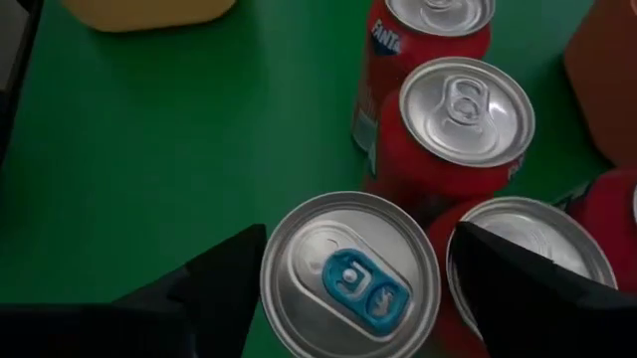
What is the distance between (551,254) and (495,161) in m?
0.036

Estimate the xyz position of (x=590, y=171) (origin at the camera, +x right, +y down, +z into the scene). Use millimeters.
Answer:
(208, -7, 247)

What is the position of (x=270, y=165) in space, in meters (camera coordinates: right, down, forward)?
(-0.039, -0.012, 0.247)

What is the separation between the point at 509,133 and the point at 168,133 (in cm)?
23.7

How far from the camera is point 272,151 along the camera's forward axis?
25.2 cm

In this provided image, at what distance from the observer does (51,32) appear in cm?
29.6

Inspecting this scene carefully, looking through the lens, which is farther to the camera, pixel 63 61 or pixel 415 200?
pixel 63 61

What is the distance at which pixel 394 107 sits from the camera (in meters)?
0.137

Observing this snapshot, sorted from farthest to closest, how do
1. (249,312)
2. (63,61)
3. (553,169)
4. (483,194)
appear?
1. (63,61)
2. (553,169)
3. (483,194)
4. (249,312)

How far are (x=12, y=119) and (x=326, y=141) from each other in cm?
25.8

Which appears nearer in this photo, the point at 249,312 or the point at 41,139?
the point at 249,312

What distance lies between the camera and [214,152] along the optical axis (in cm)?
25.1

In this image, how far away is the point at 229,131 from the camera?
258 mm

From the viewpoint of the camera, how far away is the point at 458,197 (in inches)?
5.02

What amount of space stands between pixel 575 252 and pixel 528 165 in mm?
172

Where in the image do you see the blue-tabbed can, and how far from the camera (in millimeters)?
(350, 275), 84 millimeters

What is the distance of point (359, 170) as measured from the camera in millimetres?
246

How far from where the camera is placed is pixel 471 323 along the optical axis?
95mm
